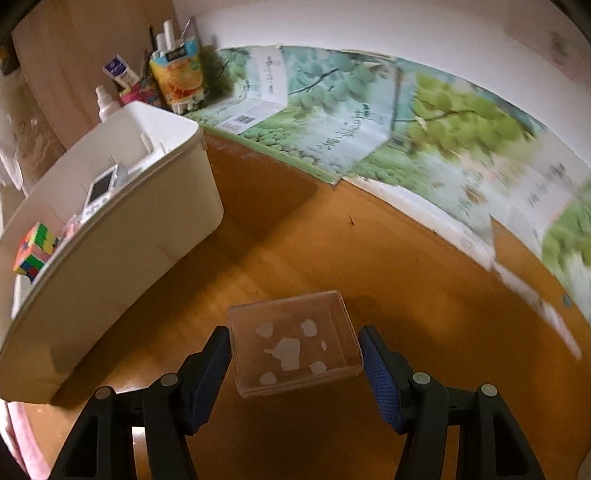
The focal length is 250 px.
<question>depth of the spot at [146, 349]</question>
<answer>Approximately 0.141 meters</answer>
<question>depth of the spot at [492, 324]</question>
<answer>Approximately 0.127 meters</answer>
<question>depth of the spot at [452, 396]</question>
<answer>Approximately 0.060 meters</answer>
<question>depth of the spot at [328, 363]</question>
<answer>Approximately 0.109 meters</answer>
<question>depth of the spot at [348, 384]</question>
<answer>Approximately 0.121 meters</answer>
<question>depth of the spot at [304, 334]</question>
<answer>Approximately 0.121 meters</answer>
